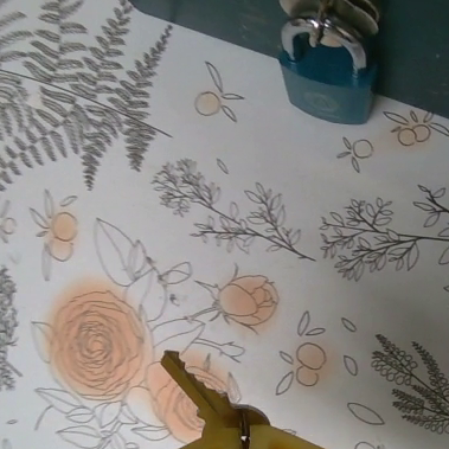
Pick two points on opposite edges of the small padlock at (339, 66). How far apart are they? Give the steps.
True size ≈ 2.5 cm
Opposite edges: (280, 59), (376, 71)
Size in pixels = √((376 − 280)² + (71 − 59)²) = 97 px
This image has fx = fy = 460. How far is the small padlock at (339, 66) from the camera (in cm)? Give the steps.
Depth = focal length × true size / size in pixels = 460 × 2.5 / 97 = 11.9 cm
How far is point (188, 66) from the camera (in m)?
0.152
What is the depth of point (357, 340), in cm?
13.8
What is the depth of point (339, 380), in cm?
13.9
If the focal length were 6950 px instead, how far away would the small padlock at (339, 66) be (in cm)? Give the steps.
Depth = focal length × true size / size in pixels = 6950 × 2.5 / 97 = 179.1 cm
